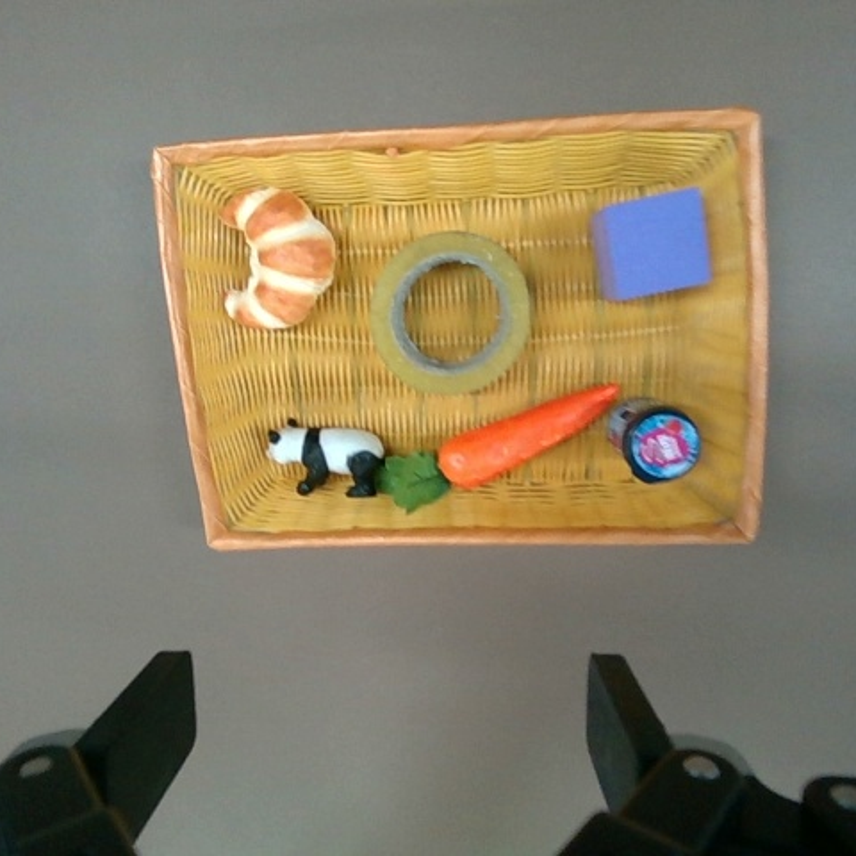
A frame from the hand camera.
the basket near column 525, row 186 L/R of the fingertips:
right
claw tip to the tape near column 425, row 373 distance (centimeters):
33.5
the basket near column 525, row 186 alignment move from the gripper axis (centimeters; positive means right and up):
7.4, 20.9
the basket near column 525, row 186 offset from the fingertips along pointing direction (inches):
13.5
